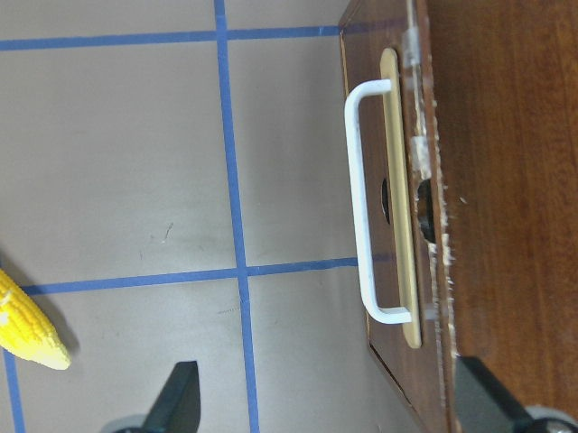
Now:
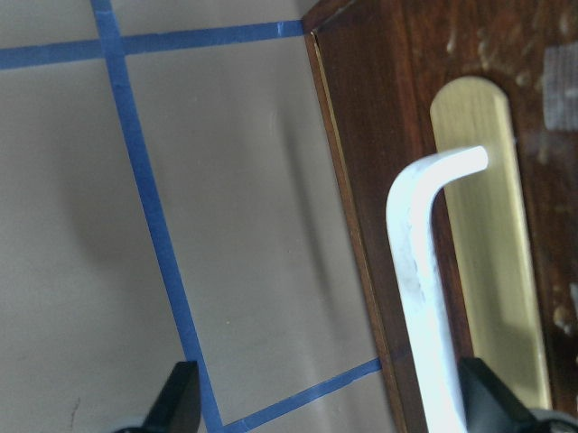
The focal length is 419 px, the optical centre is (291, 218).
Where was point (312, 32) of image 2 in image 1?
[341, 33]
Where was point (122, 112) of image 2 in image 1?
[221, 71]
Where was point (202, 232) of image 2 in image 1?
[253, 146]
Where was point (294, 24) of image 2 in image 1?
[331, 28]
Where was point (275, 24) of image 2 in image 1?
[318, 28]
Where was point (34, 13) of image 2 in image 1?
[186, 15]
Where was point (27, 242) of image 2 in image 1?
[163, 133]
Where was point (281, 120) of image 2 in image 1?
[313, 86]
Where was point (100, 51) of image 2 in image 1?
[215, 37]
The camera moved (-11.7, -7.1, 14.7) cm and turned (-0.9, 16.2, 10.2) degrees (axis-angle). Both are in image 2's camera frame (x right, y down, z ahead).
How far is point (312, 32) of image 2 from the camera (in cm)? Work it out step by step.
Match in image 1: (341, 33)
Lens distortion: small
Without the rotation = (341, 33) rotated by (0.9, -16.2, -10.2) degrees = (187, 26)
Parallax in x = 187 - 312 = -125 px
Pixels from centre = 187 - 291 = -104 px
Depth = (focal length × move right - pixels from centre × move ahead) / parallax = (419 × (-11.7) - (-104) × 14.7) / (-125) = (-4902.3 - (-1528.8)) / (-125) = -3373.5 / (-125) = 27.0 cm
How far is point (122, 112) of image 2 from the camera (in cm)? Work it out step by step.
Match in image 1: (221, 71)
Lens distortion: small
Without the rotation = (221, 71) rotated by (0.9, -16.2, -10.2) degrees = (60, 75)
Parallax in x = 60 - 122 = -62 px
Pixels from centre = 60 - 291 = -231 px
Depth = (focal length × move right - pixels from centre × move ahead) / parallax = (419 × (-11.7) - (-231) × 14.7) / (-62) = (-4902.3 - (-3395.7)) / (-62) = -1506.6 / (-62) = 24.3 cm
